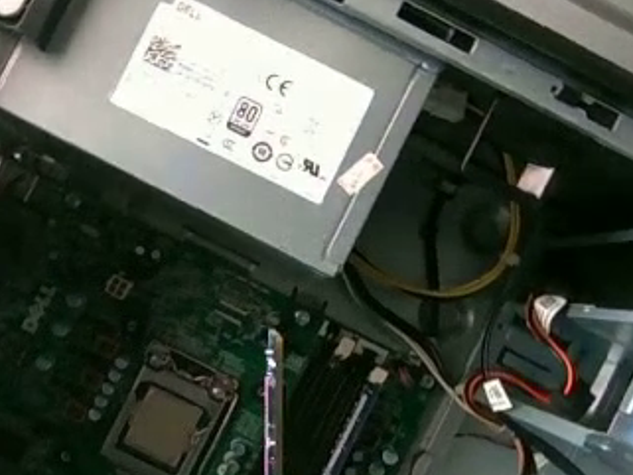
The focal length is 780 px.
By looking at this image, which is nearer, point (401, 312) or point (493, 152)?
point (493, 152)

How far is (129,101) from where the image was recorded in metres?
0.256

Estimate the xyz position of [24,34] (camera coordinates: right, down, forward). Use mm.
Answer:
(-93, -65, 245)

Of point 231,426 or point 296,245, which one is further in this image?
point 231,426

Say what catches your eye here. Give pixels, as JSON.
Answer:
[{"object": "ram", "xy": [275, 440]}]

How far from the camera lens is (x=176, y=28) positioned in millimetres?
260

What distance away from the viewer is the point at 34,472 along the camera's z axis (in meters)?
0.378

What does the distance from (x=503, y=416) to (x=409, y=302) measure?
0.288ft

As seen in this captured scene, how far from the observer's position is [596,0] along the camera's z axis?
0.449m

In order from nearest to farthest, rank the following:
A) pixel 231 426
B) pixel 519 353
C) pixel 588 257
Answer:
pixel 588 257, pixel 231 426, pixel 519 353

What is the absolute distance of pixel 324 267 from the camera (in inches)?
10.31

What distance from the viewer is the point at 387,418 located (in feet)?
1.324

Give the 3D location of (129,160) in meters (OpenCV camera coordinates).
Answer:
(-0.062, -0.025, 0.255)

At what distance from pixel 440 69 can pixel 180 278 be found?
18.2cm

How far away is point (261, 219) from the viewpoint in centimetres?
26.0

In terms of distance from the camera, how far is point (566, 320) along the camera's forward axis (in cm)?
36.2

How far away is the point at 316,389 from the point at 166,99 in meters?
0.189

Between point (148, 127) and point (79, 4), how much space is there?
0.046 m
